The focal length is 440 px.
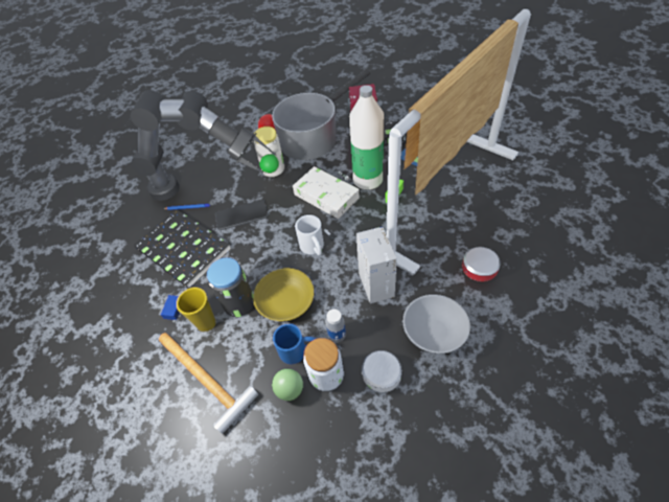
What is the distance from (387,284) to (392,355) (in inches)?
6.49

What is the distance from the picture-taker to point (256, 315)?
43.69 inches

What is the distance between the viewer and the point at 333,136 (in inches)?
56.86

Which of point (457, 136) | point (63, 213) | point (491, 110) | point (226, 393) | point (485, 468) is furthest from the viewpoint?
point (63, 213)

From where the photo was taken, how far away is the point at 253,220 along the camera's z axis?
1.292 metres

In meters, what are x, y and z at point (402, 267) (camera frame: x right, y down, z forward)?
(0.174, 0.041, 1.152)

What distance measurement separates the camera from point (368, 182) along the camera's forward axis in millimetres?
1317

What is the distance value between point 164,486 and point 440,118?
3.137 ft

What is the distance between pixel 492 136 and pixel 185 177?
0.973 m

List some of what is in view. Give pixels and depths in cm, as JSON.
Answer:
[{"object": "bowl", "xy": [436, 323], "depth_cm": 105.8}, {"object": "ball", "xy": [287, 384], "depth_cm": 93.2}, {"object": "box", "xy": [326, 191], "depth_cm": 129.4}, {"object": "bottle", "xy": [336, 326], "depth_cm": 99.5}]

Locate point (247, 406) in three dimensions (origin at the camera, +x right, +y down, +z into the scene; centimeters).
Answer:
(-19.3, 34.0, 96.2)

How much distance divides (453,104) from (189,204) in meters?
0.826

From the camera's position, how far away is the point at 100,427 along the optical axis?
96.6 centimetres

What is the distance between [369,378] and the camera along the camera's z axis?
0.959m

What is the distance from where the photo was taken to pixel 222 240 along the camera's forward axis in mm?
1240

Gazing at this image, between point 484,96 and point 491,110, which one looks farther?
point 491,110

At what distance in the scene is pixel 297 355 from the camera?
3.274 feet
